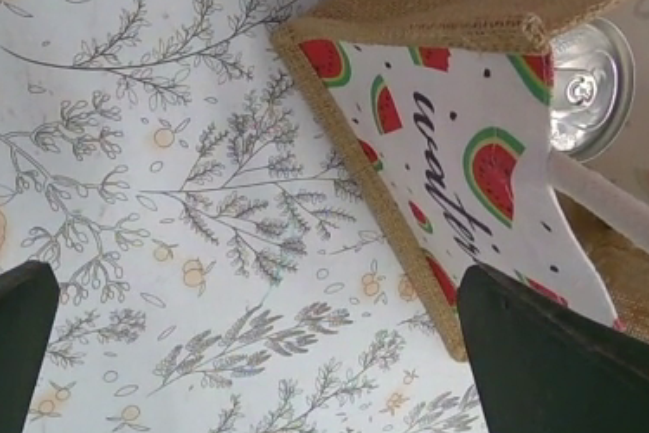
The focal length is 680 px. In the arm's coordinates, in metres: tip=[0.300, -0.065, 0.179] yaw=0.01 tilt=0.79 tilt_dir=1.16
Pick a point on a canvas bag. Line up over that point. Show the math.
Canvas bag: pixel (423, 64)
Spot straight below the gripper: (117, 170)
Error right in the picture ≈ 0.094 m
Error up in the picture ≈ 0.046 m
Picture right, in the arm's axes = (cos(yaw), sin(yaw)) = (cos(0.01), sin(0.01)) = (1.000, 0.010)
Picture up, in the arm's axes = (-sin(yaw), cos(yaw)) = (-0.010, 1.000)
Move = error right × picture right + error up × picture up = 0.094 × (1.000, 0.010) + 0.046 × (-0.010, 1.000) = (0.094, 0.047) m
New position = tip + move = (0.300, -0.065) + (0.094, 0.047) = (0.394, -0.018) m
Length of the move = √(0.094² + 0.047²) = 0.105 m
Lined up to begin with (within 0.02 m)? 0.105 ≥ 0.02, so no
